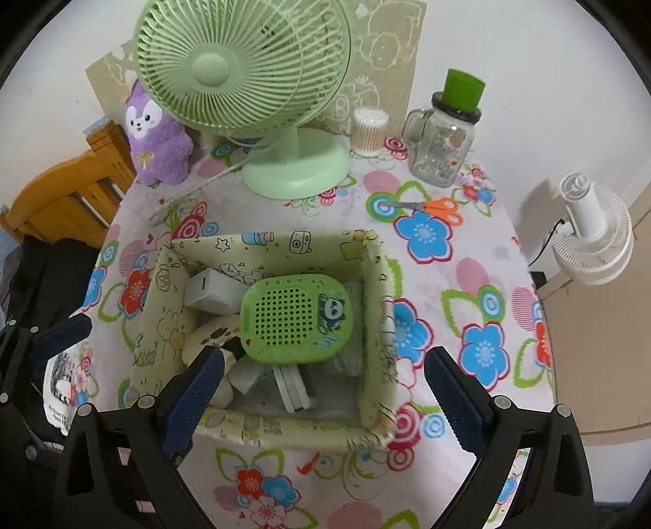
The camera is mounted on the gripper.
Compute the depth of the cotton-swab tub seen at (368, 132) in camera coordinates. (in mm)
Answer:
Roughly 337 mm.
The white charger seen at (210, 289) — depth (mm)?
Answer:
Somewhere near 198 mm.
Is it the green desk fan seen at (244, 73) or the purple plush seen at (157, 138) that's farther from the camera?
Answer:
That's the purple plush.
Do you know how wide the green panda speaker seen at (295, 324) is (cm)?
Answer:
Close to 9 cm.
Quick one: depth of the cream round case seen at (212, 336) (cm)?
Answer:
Maybe 21 cm.
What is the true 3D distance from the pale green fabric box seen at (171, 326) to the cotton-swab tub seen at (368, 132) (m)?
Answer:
~0.37 m
